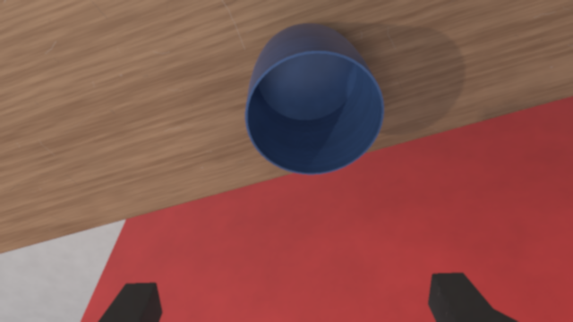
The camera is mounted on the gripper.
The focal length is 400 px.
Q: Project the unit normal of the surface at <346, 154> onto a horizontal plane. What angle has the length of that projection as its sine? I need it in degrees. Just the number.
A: 90
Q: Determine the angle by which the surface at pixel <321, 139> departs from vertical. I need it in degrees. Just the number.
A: 3
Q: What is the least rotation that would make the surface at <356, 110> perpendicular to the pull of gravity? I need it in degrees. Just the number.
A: 86
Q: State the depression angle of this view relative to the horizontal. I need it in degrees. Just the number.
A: 56
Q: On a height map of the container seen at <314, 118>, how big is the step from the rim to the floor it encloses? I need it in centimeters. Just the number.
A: 6
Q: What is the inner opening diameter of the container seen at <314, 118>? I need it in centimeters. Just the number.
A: 7
